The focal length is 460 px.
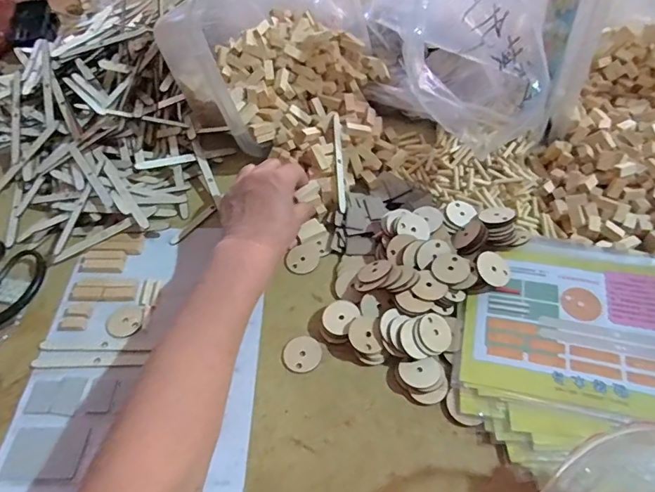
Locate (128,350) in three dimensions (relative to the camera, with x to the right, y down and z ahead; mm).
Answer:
(-184, 96, 422)

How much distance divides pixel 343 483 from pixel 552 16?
0.530 meters

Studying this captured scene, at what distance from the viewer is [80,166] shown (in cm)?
52.0

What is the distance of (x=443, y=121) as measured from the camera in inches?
19.59

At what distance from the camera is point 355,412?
382 mm

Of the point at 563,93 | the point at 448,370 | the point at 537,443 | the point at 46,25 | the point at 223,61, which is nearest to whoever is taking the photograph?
the point at 537,443

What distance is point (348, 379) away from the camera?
400mm

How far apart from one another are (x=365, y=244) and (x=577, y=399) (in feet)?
0.752

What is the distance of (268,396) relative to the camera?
0.390 metres

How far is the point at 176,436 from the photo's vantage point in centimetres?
28.4

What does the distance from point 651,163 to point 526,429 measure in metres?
0.318

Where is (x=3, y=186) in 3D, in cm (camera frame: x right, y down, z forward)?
(-40.3, -7.4, 56.9)

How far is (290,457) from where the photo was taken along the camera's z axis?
0.360m

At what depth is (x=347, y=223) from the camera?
0.486 m

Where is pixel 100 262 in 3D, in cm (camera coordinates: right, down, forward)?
(-23.7, 1.7, 47.9)

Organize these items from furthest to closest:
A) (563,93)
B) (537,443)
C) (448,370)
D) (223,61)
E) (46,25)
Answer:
(46,25) > (223,61) > (563,93) > (448,370) > (537,443)

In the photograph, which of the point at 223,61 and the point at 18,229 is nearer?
the point at 18,229

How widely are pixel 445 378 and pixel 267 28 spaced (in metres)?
0.476

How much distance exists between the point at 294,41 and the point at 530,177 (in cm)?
32.4

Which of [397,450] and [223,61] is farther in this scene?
[223,61]

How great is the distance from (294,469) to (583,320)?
0.277 meters

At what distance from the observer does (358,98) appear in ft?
1.932

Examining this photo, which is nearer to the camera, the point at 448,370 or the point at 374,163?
the point at 448,370
